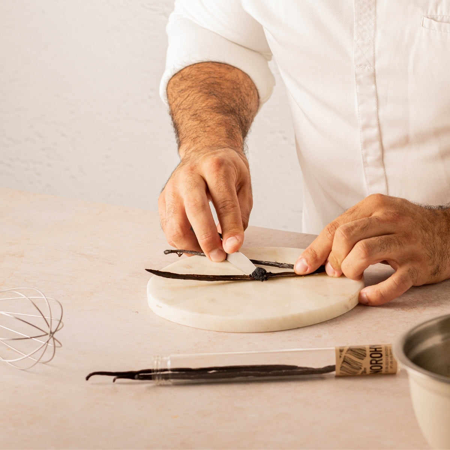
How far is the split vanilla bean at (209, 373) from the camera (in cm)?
109.2
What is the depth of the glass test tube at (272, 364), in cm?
109.4
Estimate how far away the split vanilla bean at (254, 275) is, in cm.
122.9
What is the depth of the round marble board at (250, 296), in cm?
119.1
